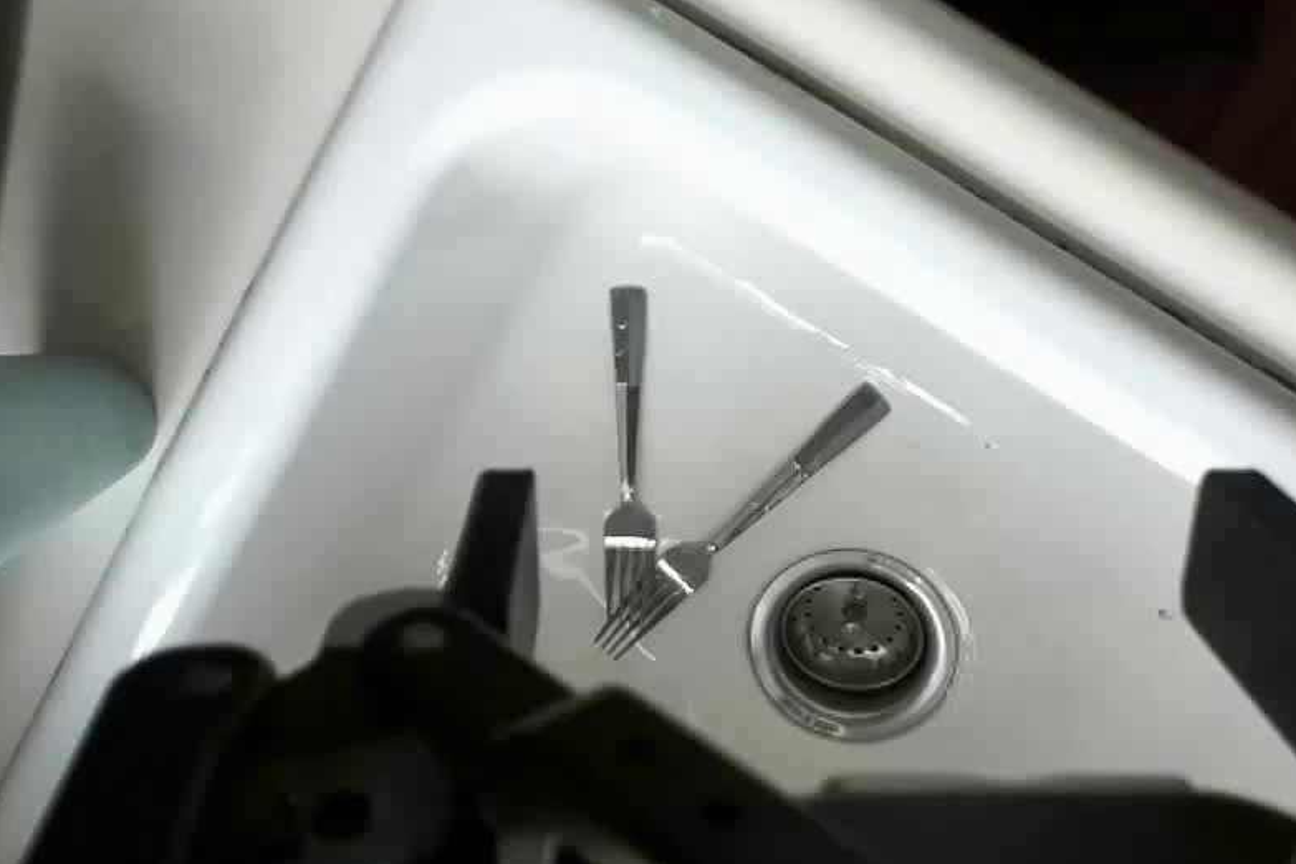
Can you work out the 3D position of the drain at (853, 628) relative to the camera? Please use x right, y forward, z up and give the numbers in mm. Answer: (121, 680, -141)
